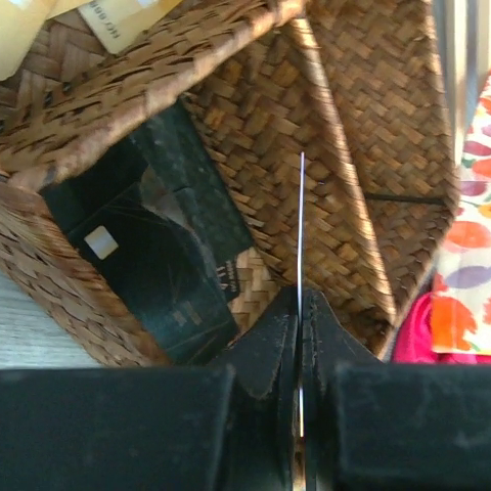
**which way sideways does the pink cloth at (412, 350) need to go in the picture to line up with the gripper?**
left

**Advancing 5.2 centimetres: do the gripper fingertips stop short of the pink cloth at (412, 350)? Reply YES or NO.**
YES

